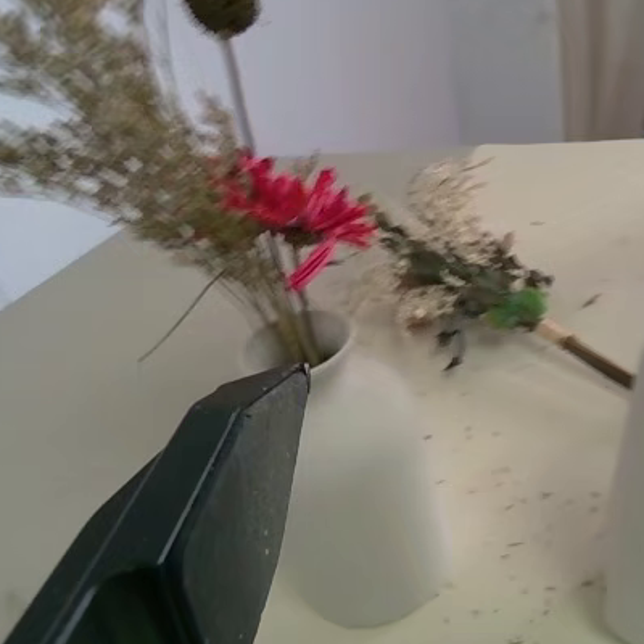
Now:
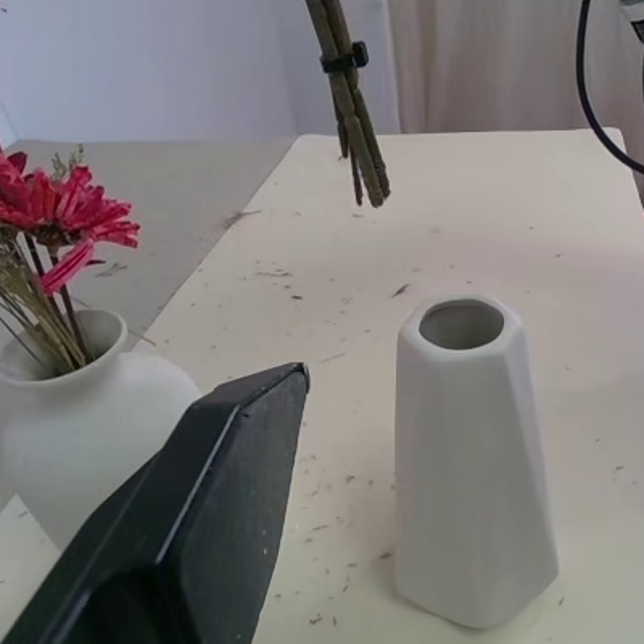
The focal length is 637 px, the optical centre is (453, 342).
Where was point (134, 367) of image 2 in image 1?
[356, 369]
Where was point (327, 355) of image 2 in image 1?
[517, 364]
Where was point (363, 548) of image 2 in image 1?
[563, 571]
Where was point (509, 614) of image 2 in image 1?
out of view
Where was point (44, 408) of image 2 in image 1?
hidden
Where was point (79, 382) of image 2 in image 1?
[313, 380]
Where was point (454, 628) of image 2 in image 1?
out of view
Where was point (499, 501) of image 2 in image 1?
out of view
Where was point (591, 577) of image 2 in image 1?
out of view
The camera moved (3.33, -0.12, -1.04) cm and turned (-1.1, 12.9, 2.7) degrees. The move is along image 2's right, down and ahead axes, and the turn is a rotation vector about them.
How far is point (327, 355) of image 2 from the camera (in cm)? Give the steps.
Match in image 1: (517, 364)
Lens distortion: small
With the camera's turn undone = (517, 364) rotated by (1.1, -12.9, -2.7) degrees = (374, 352)
Shift in x = 374 - 327 = 47 px
Pixels from centre = 374 - 453 = -79 px
Depth = (focal length × move right - pixels from centre × move ahead) / shift = (637 × 3.33 - (-79) × (-1.04)) / 47 = (2121.21 - 82.16) / 47 = 2039.05 / 47 = 43.4 cm
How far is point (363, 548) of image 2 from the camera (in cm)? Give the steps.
Match in image 1: (563, 571)
Lens distortion: small
With the camera's turn undone = (563, 571) rotated by (1.1, -12.9, -2.7) degrees = (428, 552)
Shift in x = 428 - 363 = 65 px
Pixels from centre = 428 - 453 = -25 px
Depth = (focal length × move right - pixels from centre × move ahead) / shift = (637 × 3.33 - (-25) × (-1.04)) / 65 = (2121.21 - 26) / 65 = 2095.21 / 65 = 32.2 cm
